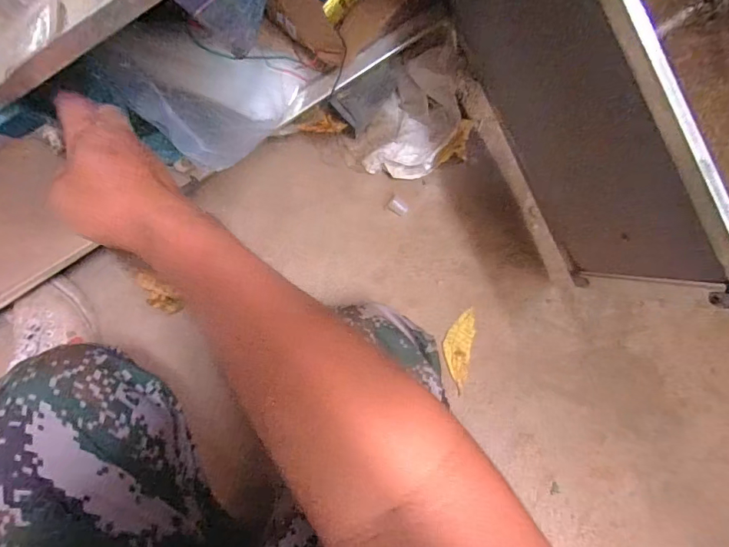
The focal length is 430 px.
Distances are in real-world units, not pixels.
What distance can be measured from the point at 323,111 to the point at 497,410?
0.481 metres

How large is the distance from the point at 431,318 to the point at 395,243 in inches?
4.74

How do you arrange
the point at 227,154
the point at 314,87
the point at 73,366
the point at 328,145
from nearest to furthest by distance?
the point at 73,366 → the point at 227,154 → the point at 314,87 → the point at 328,145

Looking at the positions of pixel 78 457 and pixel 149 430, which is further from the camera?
pixel 149 430

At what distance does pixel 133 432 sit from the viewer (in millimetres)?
358

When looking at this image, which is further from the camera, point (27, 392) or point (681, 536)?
point (681, 536)

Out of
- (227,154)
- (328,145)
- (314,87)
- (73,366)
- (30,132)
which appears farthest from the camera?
(328,145)

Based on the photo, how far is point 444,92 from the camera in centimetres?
59.1

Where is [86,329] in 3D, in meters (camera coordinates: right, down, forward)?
(-0.410, 0.082, 0.640)

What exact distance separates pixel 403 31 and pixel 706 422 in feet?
2.121

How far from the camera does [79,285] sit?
646 millimetres

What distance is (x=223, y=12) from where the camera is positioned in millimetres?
224

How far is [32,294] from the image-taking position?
62.7 centimetres

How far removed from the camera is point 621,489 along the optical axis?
0.614 m

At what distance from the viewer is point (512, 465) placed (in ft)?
2.044

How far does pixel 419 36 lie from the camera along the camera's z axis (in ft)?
1.840

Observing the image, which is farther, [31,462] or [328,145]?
[328,145]

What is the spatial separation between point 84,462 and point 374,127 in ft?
1.667

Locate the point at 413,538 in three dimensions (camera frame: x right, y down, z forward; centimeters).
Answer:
(2.1, 11.1, 18.1)

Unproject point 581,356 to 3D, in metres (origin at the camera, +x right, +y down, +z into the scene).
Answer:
(0.306, 0.117, 0.610)

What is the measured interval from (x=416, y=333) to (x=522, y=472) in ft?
0.934

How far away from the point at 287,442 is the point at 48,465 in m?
0.218

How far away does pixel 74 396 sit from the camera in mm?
341
